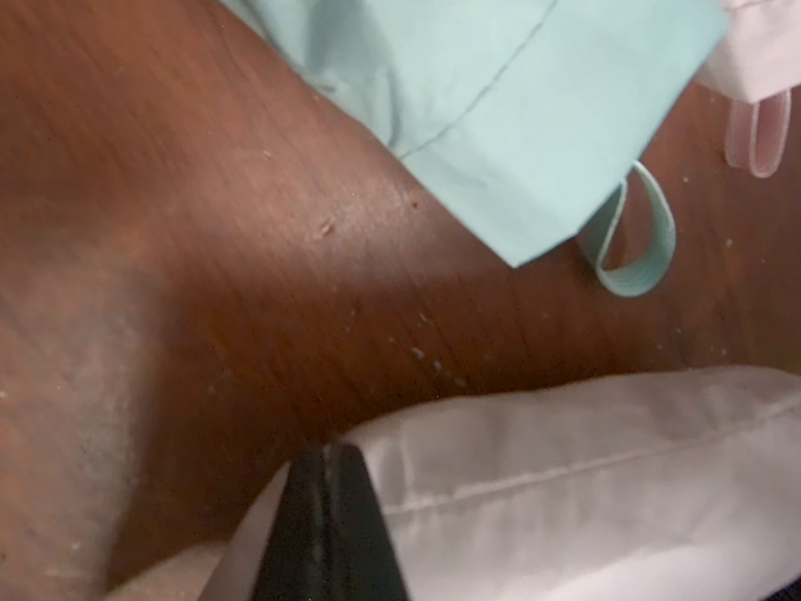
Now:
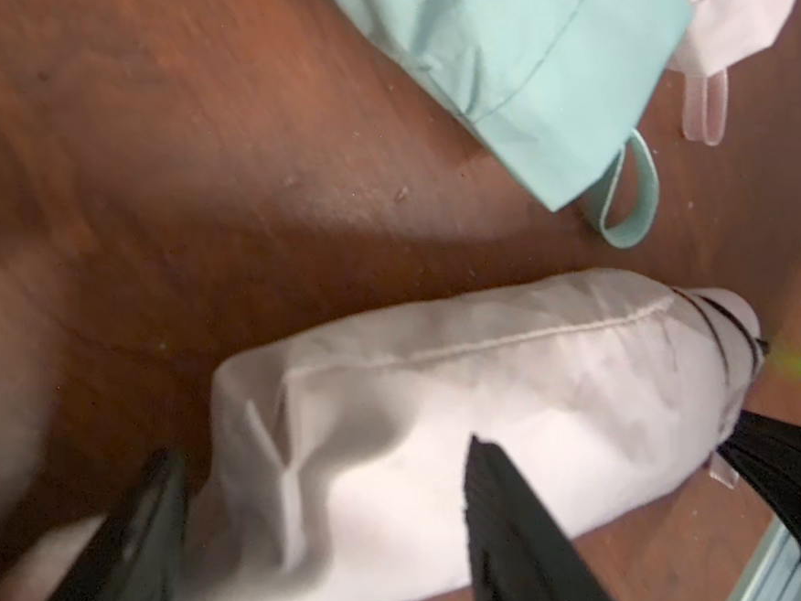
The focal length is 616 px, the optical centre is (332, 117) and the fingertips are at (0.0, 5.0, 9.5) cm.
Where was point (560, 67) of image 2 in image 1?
[516, 95]
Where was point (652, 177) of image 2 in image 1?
[665, 216]
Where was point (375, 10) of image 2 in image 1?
[255, 12]
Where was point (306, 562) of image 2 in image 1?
out of view
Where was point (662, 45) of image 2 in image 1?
[675, 67]
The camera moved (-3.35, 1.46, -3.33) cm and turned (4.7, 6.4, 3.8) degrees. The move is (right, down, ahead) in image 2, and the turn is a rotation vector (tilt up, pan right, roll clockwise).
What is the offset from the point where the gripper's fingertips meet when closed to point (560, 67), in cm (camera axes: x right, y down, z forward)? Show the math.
Match in image 1: (516, 95)
Lens distortion: small
Without the rotation = (516, 95) rotated by (-4.7, -6.4, -3.8) degrees = (443, 136)
Shift in x = 443 - 560 = -117 px
Pixels from centre = 443 - 332 = 111 px
Depth = (focal length * move right - pixels from centre * move ahead) / shift = (616 * (-3.35) - 111 * (-3.33)) / (-117) = (-2063.6 - (-369.63)) / (-117) = -1693.97 / (-117) = 14.5 cm
Right of the camera = (x - centre x) * depth / focal length = (560 - 332) * 14.5 / 616 = 5.4 cm
Down from the camera = (y - centre y) * depth / focal length = (67 - 117) * 14.5 / 616 = -1.2 cm
From the fingertips = (right, down, depth) - fingertips = (5.4, -1.2, 14.5) - (0.0, 5.0, 9.5) = (5.4, -6.2, 5.0) cm
Between the fingers? no
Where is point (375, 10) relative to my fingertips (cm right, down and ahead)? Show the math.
Match in image 1: (255, 12)
Lens distortion: small
Without the rotation = (255, 12) rotated by (-4.7, -6.4, -3.8) degrees = (180, 69)
Shift in x = 180 - 375 = -195 px
Pixels from centre = 180 - 332 = -152 px
Depth = (focal length * move right - pixels from centre * move ahead) / shift = (616 * (-3.35) - (-152) * (-3.33)) / (-195) = (-2063.6 - 506.16) / (-195) = -2569.76 / (-195) = 13.2 cm
Right of the camera: about 0.9 cm
Down from the camera: about -2.1 cm
From the fingertips = (right, down, depth) - fingertips = (0.9, -2.1, 13.2) - (0.0, 5.0, 9.5) = (0.9, -7.1, 3.7) cm
Between the fingers? no
